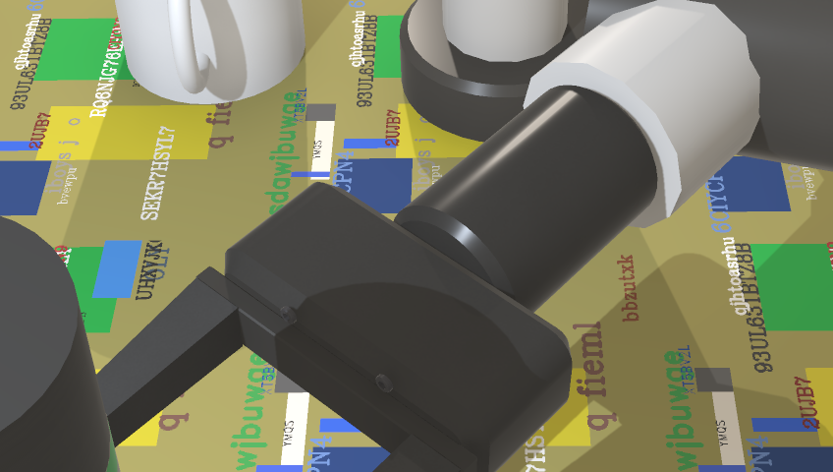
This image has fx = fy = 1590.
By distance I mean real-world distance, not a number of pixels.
How much is the distance from point column 503, row 257 to point column 681, row 249? 28.4 centimetres
How much is the distance from point column 375, row 237 to point column 214, row 80? 35.1 centimetres
How much is the distance from point column 437, row 44 to point column 817, row 82? 29.7 centimetres
